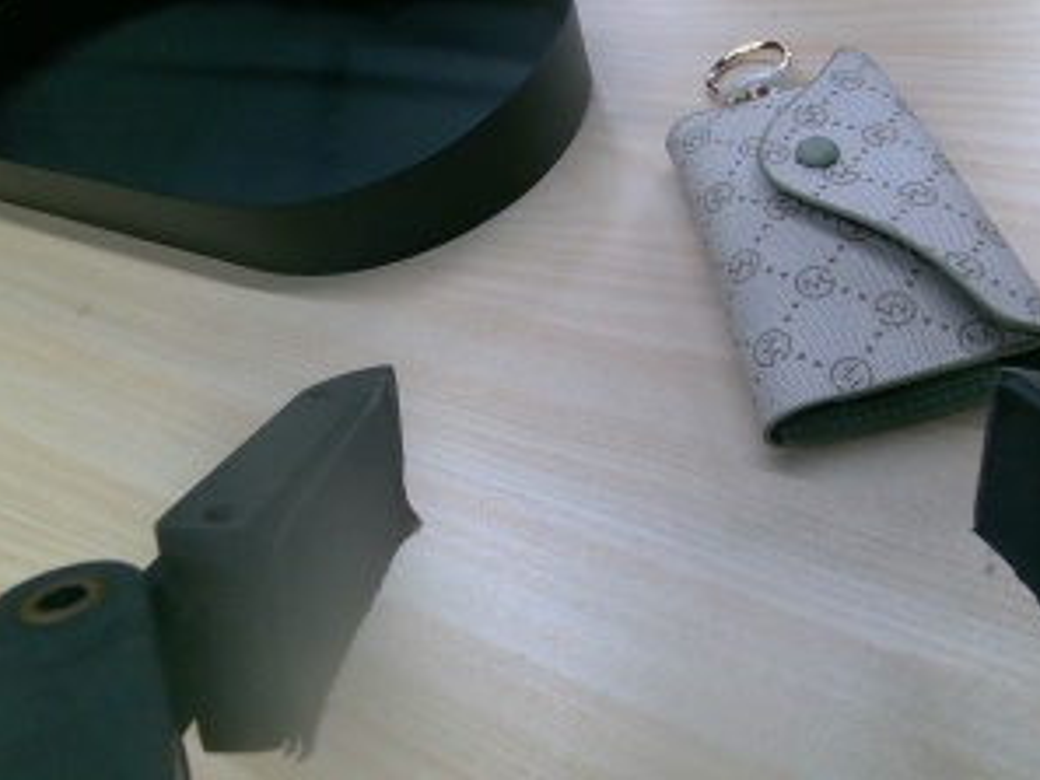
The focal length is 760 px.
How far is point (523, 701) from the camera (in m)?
0.149
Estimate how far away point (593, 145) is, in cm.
24.6
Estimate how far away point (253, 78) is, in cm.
30.9
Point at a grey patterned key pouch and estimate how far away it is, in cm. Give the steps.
Location: (887, 302)
Edges: (727, 306), (971, 199)
Apparent size = √((971 - 727)² + (306 - 199)²) = 266 px
Physical size ≈ 5.9 cm
Depth = focal length · physical size / apparent size = 760 · 5.9 / 266 = 16.9 cm
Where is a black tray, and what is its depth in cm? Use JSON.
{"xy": [281, 106], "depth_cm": 29.2}
